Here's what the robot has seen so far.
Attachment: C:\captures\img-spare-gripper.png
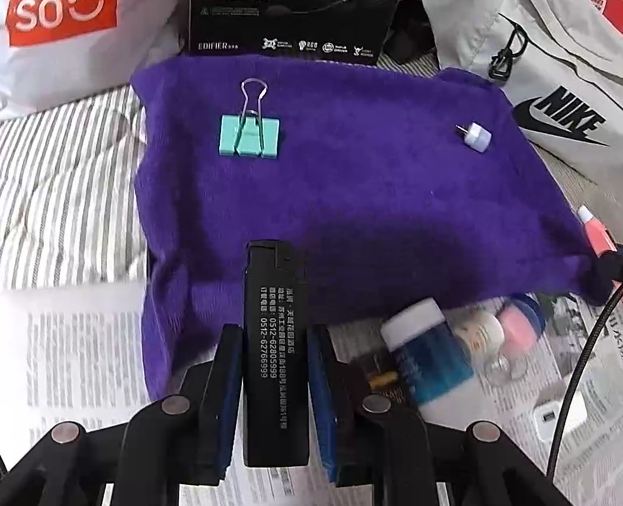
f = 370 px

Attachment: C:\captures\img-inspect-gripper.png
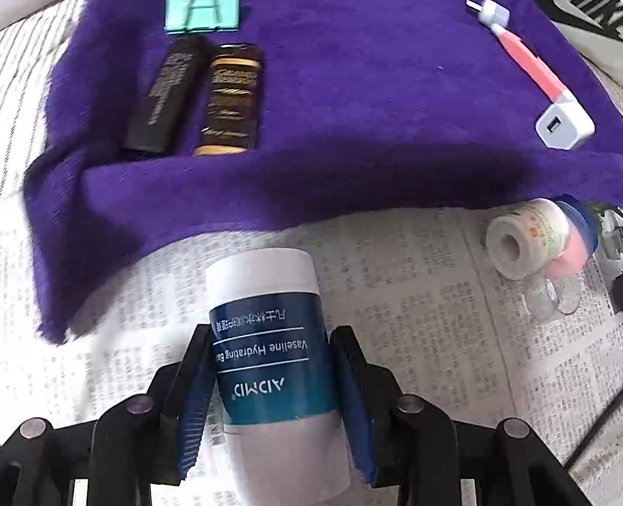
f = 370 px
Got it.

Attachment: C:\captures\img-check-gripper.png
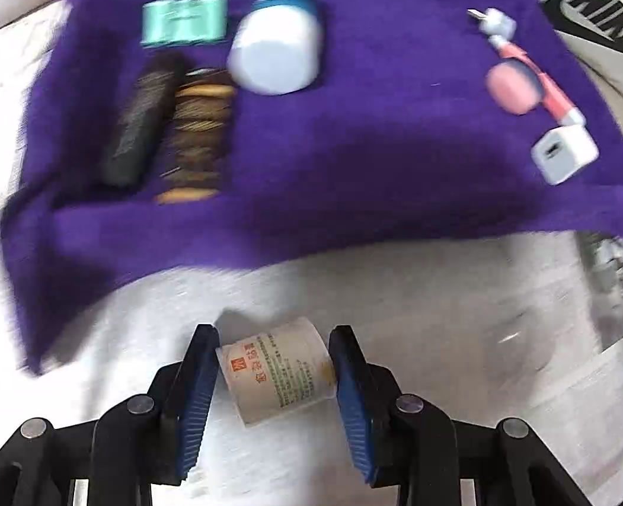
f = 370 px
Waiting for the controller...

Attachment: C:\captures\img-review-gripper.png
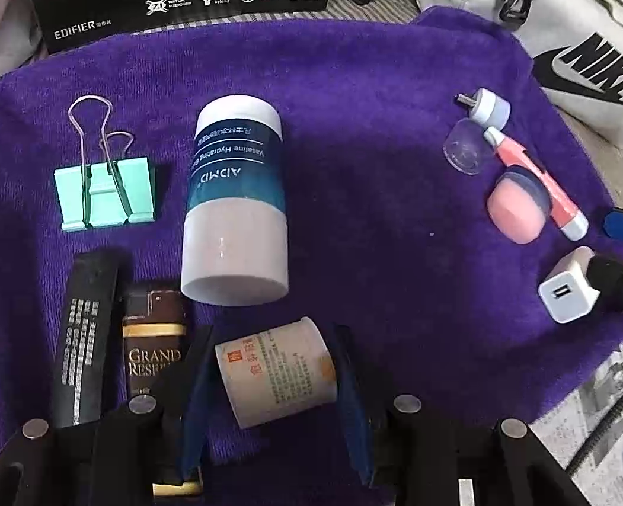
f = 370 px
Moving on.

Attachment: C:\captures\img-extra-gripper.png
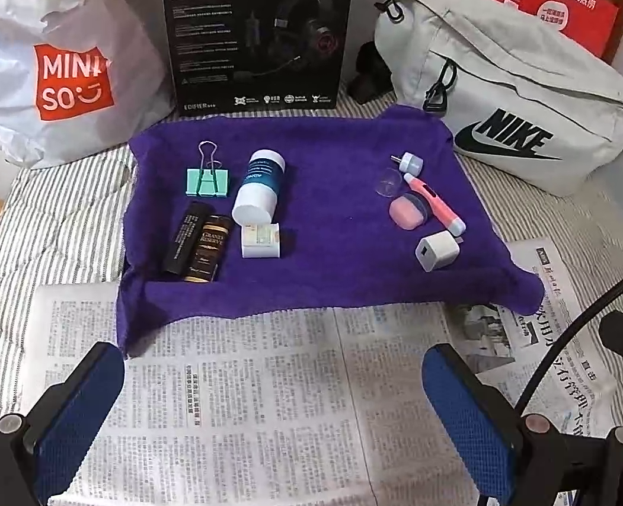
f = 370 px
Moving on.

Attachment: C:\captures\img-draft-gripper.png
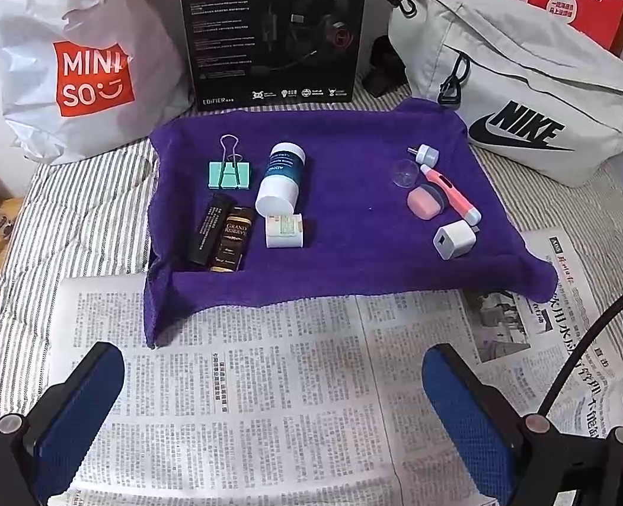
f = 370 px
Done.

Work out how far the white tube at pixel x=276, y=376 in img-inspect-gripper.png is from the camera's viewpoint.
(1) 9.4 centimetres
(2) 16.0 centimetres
(1)
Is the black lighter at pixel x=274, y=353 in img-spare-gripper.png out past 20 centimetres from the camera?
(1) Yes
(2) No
(2)
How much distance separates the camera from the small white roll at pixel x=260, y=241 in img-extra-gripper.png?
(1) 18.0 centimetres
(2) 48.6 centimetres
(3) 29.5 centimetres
(3)
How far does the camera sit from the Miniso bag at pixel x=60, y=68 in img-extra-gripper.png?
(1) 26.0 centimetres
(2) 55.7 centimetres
(1)
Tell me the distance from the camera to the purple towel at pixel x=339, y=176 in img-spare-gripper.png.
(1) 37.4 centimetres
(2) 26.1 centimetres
(2)
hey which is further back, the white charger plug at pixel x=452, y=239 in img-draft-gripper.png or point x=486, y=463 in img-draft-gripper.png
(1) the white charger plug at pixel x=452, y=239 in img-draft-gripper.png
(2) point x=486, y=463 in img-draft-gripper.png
(1)
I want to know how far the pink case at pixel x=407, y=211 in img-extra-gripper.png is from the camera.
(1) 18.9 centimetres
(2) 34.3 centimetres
(2)
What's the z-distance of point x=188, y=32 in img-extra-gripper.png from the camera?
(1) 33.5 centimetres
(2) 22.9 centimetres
(1)
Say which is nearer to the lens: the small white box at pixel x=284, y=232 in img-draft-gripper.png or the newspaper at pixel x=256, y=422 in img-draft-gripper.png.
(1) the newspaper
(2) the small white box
(1)
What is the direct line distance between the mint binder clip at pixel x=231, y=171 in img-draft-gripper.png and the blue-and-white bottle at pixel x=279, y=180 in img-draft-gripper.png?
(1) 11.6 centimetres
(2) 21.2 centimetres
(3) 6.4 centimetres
(3)
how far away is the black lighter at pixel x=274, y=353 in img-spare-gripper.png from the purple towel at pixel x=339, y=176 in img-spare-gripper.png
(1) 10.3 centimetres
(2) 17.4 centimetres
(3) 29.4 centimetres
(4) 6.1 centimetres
(2)
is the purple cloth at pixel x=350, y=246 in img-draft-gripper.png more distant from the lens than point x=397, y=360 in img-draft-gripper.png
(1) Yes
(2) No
(1)
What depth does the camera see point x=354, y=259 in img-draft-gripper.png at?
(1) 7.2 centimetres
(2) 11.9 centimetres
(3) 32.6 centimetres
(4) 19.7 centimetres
(3)
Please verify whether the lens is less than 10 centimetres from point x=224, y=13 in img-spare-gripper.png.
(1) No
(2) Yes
(1)
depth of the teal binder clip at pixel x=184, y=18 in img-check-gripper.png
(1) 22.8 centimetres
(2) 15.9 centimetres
(2)
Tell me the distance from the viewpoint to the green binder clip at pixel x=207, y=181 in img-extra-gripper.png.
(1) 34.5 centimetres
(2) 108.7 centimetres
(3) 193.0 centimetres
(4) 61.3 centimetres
(1)
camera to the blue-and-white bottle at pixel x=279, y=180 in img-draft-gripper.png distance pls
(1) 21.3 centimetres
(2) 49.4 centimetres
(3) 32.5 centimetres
(3)
